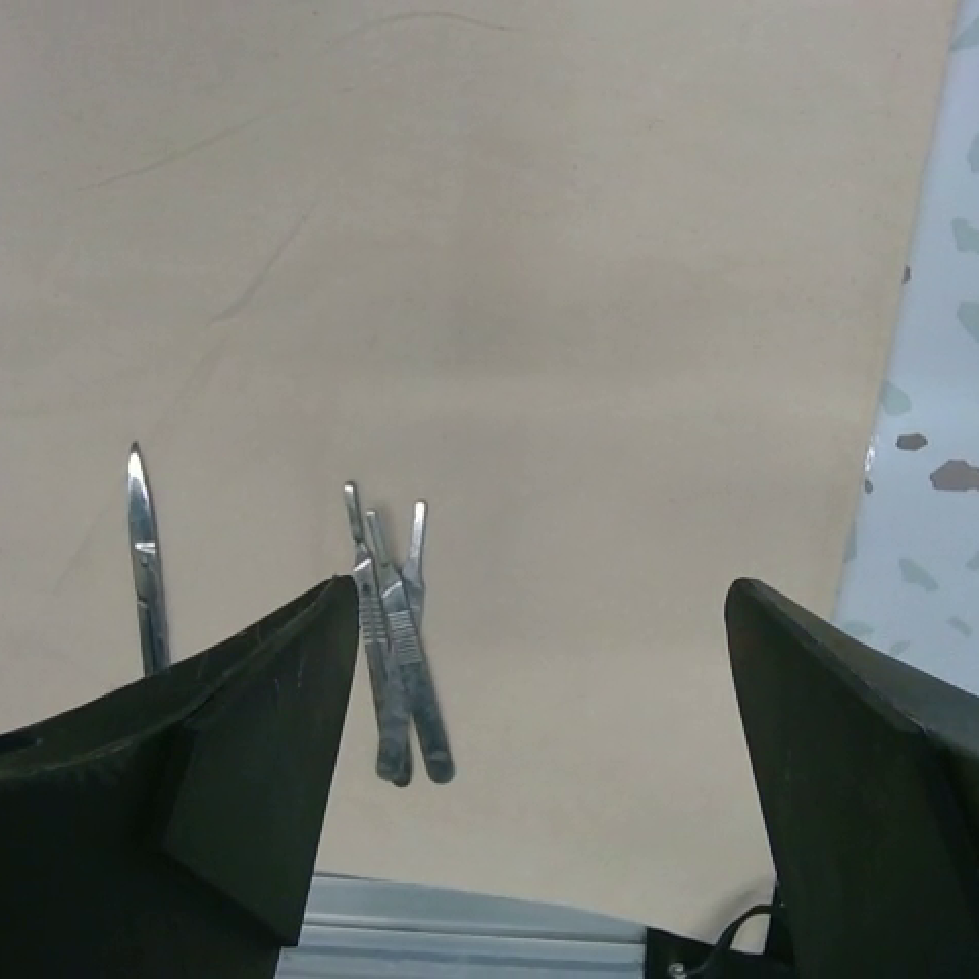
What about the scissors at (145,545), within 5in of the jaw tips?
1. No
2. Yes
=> 1. No
